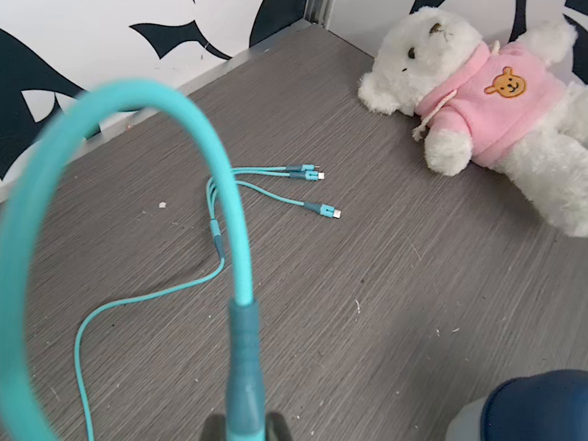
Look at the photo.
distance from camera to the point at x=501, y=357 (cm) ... 37.1
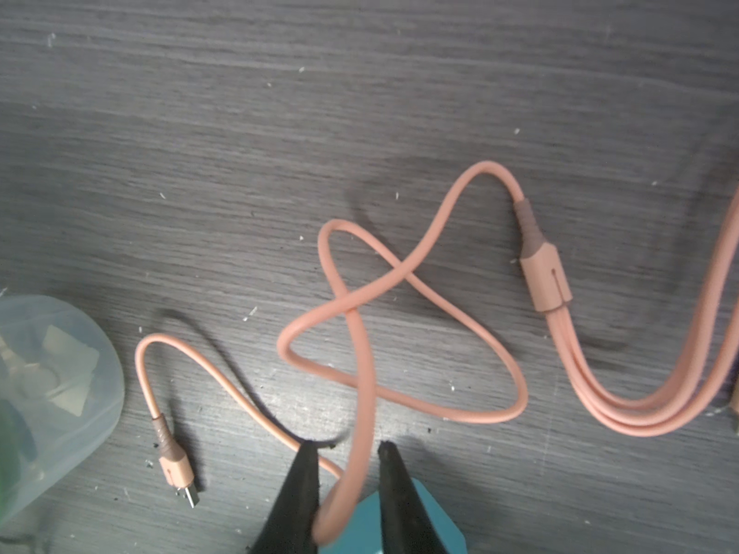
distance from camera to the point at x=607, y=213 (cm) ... 12.1
